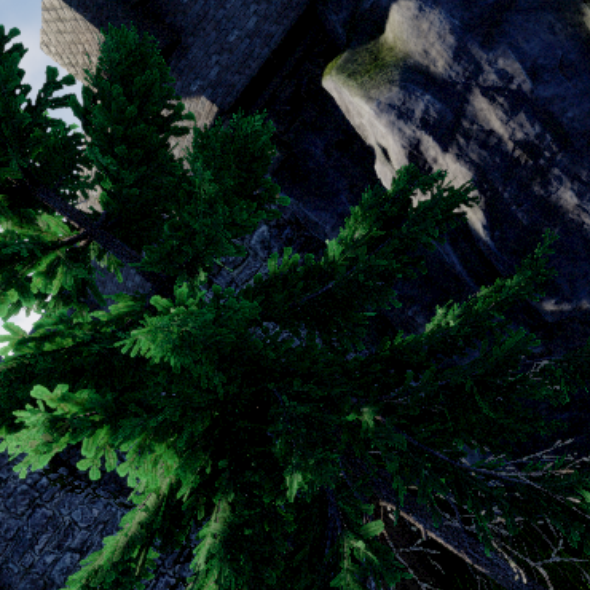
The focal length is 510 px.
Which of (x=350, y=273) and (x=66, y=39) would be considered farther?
(x=66, y=39)

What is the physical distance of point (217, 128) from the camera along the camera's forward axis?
3.83 meters

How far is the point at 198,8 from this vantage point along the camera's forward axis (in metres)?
9.07

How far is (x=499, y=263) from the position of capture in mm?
6599

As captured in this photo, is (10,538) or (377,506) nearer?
(377,506)

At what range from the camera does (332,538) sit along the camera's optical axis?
4624 millimetres

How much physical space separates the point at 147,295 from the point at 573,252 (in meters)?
5.09

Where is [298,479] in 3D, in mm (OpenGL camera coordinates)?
(43, -1000, -2848)

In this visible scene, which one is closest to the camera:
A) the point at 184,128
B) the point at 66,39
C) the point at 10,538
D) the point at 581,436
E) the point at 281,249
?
the point at 184,128

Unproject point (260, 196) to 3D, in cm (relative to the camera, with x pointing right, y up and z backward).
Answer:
(-28, 90, -475)

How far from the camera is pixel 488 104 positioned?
21.4 ft

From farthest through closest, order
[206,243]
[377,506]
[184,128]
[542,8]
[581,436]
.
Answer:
[377,506] > [581,436] > [542,8] > [184,128] > [206,243]

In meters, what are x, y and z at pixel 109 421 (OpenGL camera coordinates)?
(-1.09, -0.76, -3.36)

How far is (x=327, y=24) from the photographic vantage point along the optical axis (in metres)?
8.83

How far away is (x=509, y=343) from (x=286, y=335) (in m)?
11.0

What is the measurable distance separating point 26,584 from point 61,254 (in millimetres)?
15312

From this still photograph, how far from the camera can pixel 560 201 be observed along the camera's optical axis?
6.19m

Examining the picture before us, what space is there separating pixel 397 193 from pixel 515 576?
399 centimetres

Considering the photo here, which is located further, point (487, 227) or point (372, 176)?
point (372, 176)

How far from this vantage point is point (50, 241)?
16.2 feet

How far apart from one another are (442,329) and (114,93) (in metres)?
3.86

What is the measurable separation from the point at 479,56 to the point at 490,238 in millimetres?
2501

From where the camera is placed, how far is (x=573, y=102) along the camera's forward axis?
6.03 metres
